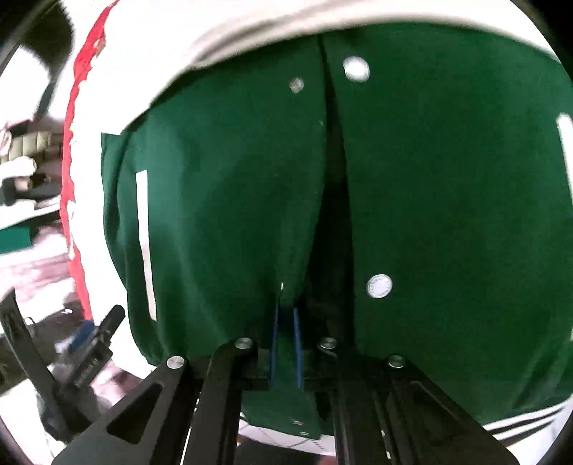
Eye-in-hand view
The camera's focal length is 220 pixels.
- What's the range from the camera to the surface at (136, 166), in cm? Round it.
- 15 centimetres
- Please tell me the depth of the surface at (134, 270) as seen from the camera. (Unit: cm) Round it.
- 16 centimetres
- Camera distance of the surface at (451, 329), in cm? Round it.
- 8 centimetres
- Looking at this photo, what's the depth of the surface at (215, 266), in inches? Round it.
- 5 inches
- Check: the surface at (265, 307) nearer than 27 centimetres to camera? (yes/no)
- yes
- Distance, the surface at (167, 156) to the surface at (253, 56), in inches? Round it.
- 3 inches
